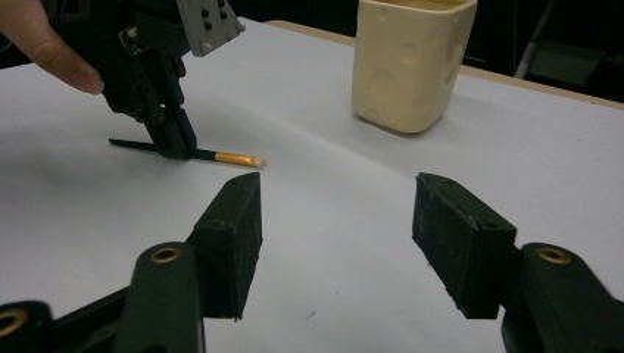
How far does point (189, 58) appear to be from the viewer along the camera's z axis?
0.464 m

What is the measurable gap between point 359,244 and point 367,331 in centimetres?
5.5

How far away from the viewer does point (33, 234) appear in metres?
0.209

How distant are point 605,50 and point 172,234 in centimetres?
171.1

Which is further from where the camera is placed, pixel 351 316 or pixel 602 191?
pixel 602 191

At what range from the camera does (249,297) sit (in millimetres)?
176

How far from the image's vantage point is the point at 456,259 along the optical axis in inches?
3.06

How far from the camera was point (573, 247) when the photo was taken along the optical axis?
0.203 metres

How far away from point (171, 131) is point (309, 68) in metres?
0.244

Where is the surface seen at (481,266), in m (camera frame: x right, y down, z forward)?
(0.038, 0.020, 0.071)

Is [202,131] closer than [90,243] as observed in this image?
No

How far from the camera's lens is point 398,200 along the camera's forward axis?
236 millimetres

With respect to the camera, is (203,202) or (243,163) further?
(243,163)

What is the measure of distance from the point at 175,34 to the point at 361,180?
0.530 ft

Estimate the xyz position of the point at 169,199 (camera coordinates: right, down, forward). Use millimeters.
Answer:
(-105, 17, 236)

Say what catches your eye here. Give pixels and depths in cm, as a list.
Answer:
- stick [230, 156]: 26.4 cm

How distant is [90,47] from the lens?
18.3 centimetres

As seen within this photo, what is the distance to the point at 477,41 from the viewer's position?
1.918 m
